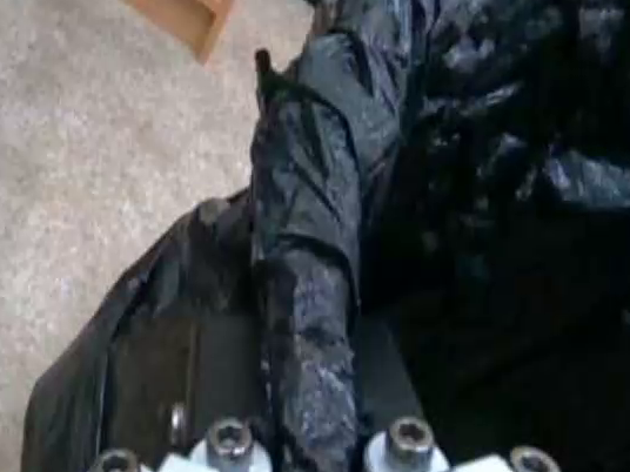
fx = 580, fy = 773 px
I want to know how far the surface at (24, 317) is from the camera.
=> 42.7 cm
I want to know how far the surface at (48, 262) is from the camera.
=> 46.6 cm
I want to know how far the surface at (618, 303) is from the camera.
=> 22.9 cm
